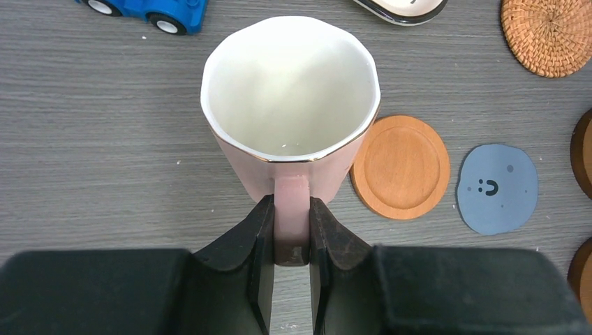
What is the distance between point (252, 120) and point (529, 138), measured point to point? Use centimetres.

Close to 27.5 centimetres.

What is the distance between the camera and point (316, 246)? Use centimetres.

I'd estimate 9.3 centimetres.

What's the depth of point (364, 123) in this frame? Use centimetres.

Approximately 13.4 centimetres.

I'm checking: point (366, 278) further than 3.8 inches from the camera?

No.

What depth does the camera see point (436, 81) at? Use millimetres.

Its depth is about 273 millimetres.

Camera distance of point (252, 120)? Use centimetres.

About 16.6 centimetres.

